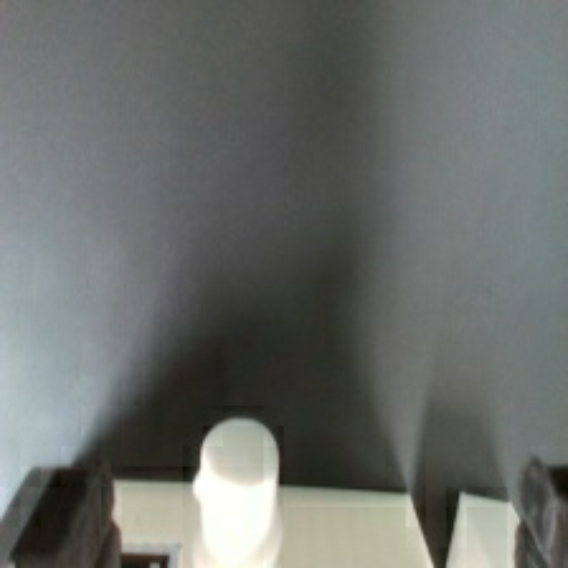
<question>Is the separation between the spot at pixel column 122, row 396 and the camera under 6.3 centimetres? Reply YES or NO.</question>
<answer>NO</answer>
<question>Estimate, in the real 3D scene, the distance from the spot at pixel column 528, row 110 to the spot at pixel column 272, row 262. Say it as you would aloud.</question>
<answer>eight centimetres</answer>
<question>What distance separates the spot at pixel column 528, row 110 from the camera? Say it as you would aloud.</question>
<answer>twelve centimetres</answer>
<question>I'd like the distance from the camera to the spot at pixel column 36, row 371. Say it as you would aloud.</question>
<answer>thirteen centimetres</answer>
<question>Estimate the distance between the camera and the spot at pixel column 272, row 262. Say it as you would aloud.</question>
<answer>thirteen centimetres</answer>
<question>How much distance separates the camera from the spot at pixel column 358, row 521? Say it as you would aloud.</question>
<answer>thirteen centimetres</answer>
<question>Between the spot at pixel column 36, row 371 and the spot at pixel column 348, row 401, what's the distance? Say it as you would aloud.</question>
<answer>ten centimetres</answer>
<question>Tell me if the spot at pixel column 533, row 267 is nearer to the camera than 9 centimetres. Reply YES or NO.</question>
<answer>NO</answer>
